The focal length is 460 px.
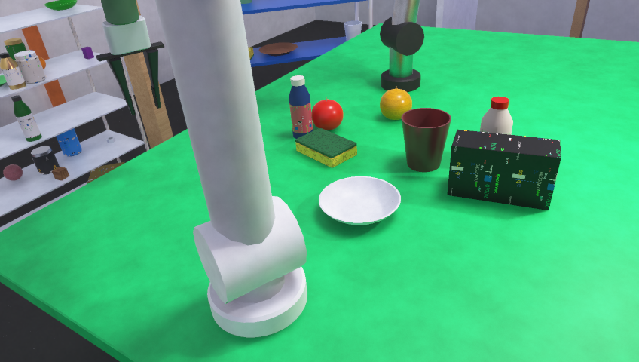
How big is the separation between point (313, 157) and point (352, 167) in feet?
0.289

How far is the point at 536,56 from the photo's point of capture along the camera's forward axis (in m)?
1.389

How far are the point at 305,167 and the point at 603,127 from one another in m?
0.641

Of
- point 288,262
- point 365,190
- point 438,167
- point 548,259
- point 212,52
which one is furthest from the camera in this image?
point 438,167

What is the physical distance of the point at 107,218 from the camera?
0.823 m

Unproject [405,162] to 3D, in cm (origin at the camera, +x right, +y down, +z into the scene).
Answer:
(17.2, -3.7, 91.4)

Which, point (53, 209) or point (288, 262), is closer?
point (288, 262)

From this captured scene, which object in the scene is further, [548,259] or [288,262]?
[548,259]

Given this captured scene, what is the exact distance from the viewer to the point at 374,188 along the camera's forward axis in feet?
2.683

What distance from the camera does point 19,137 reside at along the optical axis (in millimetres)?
1782

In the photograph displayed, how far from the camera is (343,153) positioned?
0.920 metres

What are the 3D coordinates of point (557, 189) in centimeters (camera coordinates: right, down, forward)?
(41.3, 1.5, 79.9)

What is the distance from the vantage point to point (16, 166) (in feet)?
6.191

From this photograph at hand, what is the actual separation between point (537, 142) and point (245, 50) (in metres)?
0.522

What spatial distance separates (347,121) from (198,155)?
2.155ft

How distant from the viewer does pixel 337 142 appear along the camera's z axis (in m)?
0.944

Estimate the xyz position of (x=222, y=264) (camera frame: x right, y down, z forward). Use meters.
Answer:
(-0.109, 0.093, 0.515)

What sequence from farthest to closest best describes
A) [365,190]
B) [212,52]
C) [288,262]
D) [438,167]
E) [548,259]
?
[438,167] > [365,190] > [548,259] > [288,262] > [212,52]

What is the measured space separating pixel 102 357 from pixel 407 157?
43.49 inches

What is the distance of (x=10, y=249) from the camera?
766 millimetres

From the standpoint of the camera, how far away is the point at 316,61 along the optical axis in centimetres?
150.5

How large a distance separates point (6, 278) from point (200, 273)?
0.307 m

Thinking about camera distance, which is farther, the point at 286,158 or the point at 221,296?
the point at 286,158
